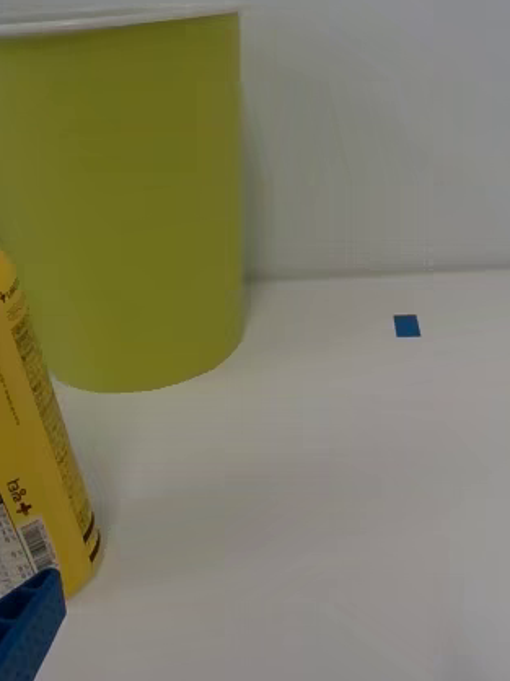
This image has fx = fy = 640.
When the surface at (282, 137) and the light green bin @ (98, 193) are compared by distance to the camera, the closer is the light green bin @ (98, 193).
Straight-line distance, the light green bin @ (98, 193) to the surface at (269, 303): 22 cm.
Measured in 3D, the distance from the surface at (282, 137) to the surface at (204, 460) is 29 cm.
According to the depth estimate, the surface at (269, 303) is 56 cm from the camera.
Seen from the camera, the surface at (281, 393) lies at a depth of 44 cm.
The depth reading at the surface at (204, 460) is 38 cm.
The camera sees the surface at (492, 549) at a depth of 30 cm.
